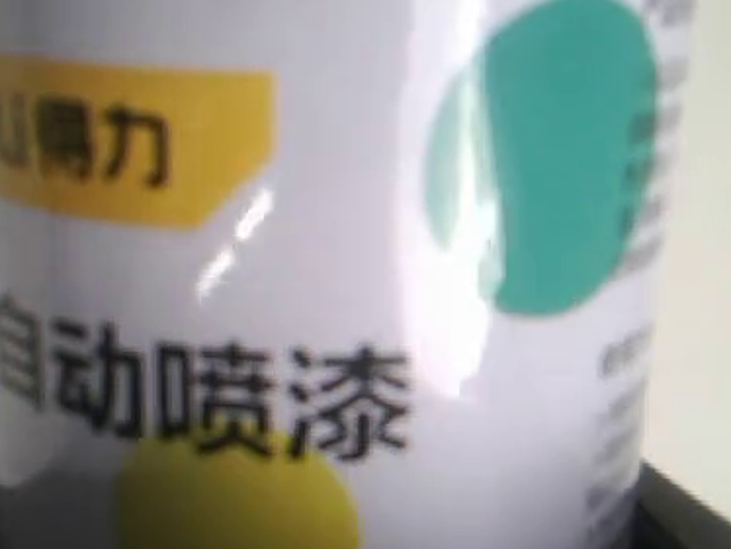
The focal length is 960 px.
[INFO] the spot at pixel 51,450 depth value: 3 inches
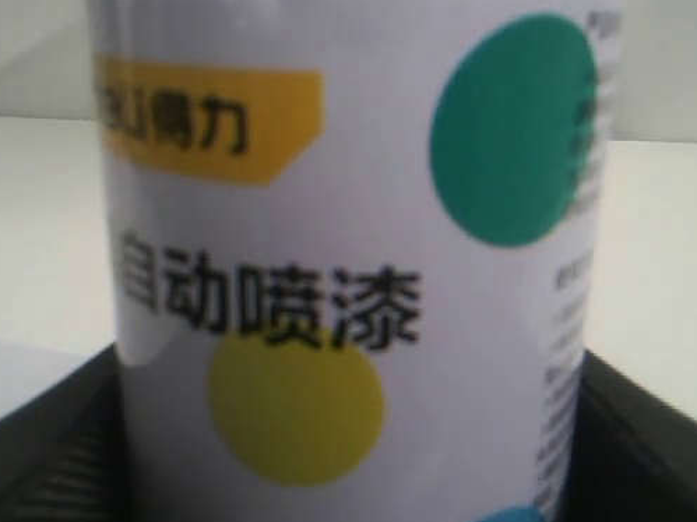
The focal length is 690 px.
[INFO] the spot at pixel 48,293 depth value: 14 inches
